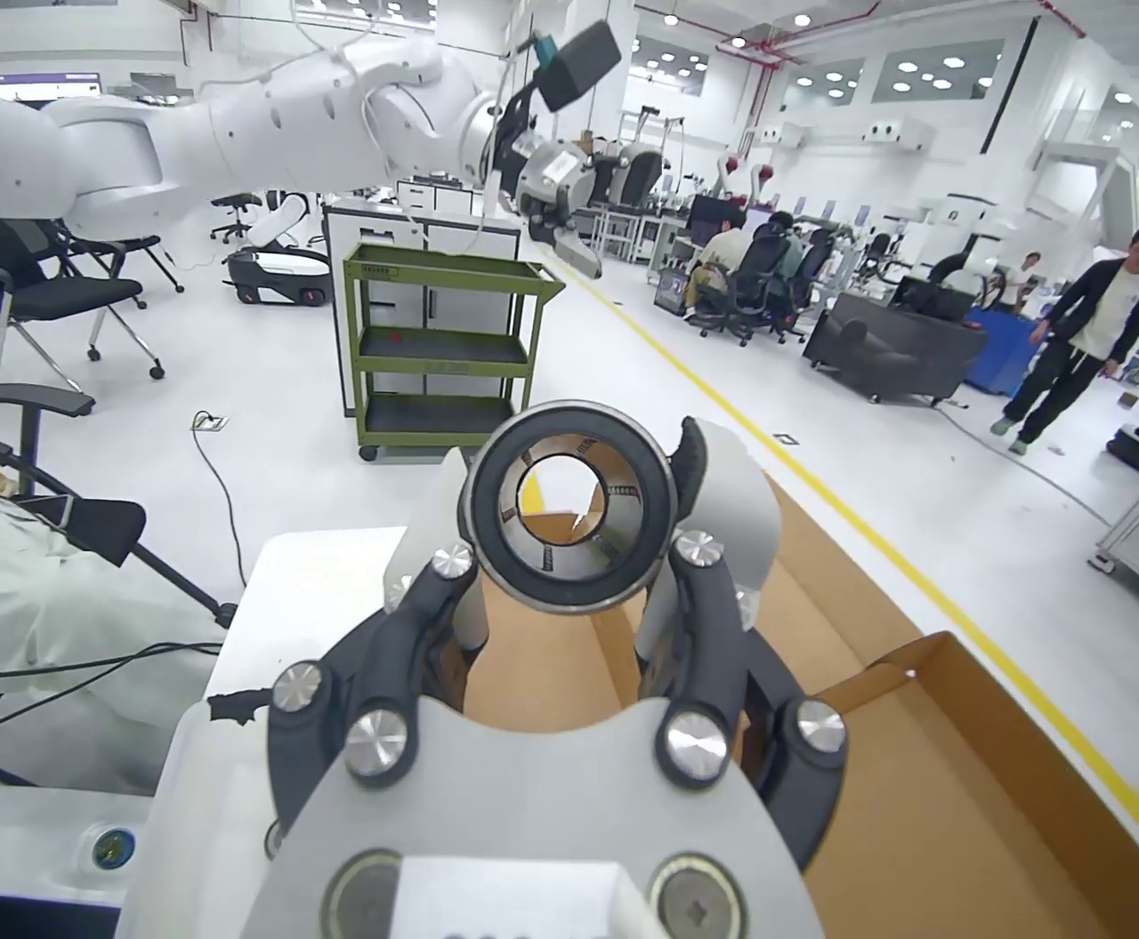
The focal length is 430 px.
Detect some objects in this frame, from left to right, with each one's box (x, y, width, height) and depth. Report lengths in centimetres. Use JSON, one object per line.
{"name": "gray cabinet", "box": [323, 198, 198, 218], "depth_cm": 139.2}
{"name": "green tool cart", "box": [343, 245, 222, 216], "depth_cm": 162.9}
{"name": "black office chair", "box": [687, 228, 102, 117], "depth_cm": 336.6}
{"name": "computer monitor", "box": [687, 196, 52, 50], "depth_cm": 355.3}
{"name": "black office chair", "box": [763, 236, 72, 109], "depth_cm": 332.5}
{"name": "black sofa", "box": [804, 293, 184, 111], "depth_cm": 255.8}

